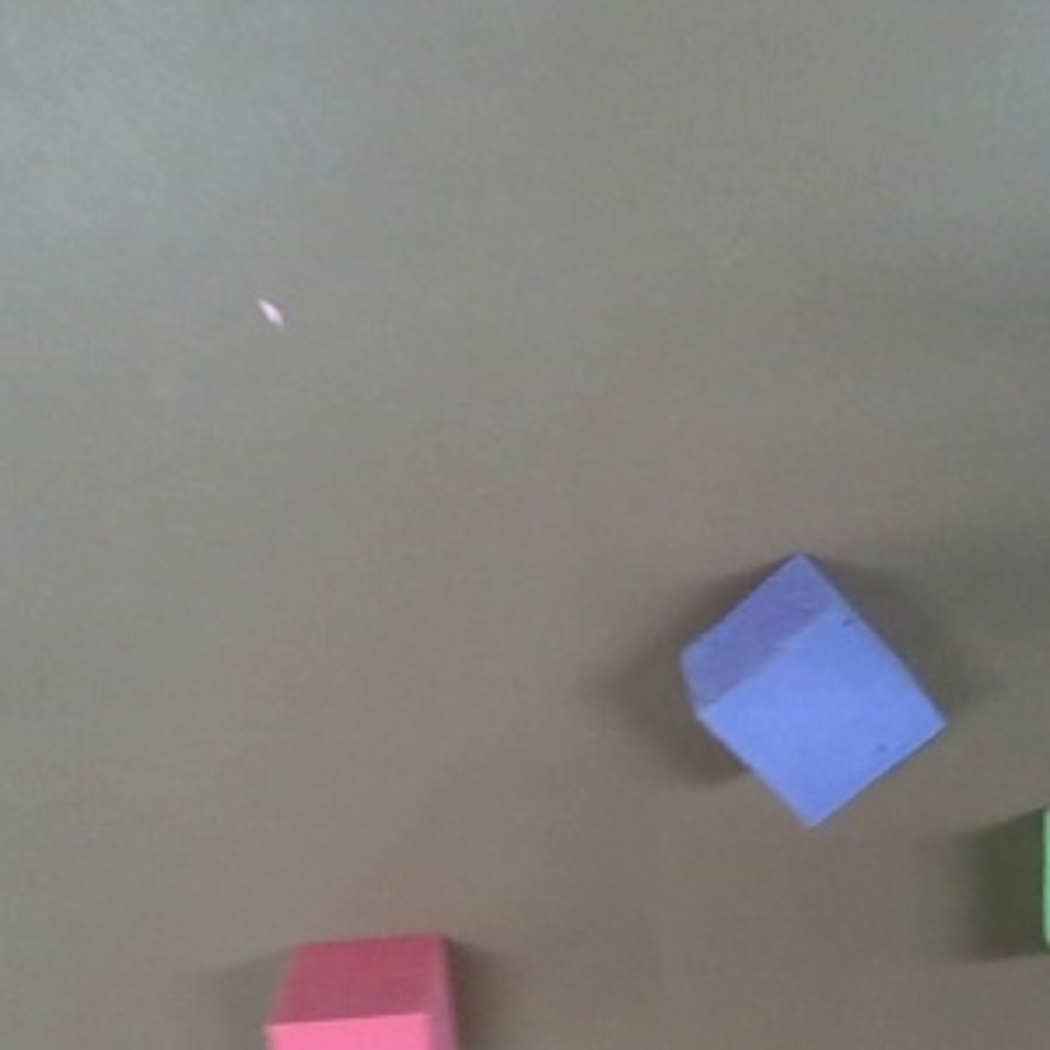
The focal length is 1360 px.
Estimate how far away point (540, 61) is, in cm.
44.7
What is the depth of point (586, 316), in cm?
47.6
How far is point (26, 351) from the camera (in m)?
0.480
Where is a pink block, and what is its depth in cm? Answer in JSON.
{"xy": [362, 1034], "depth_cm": 51.2}
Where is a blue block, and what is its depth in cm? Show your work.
Position in the image: (813, 701)
Edges: (730, 613), (879, 776)
Size in pixels = √((879 - 730)² + (776 - 613)²) = 221 px
Real size ≈ 8.0 cm
Distance = focal length × real size / size in pixels = 1360 × 8.0 / 221 = 49.2 cm
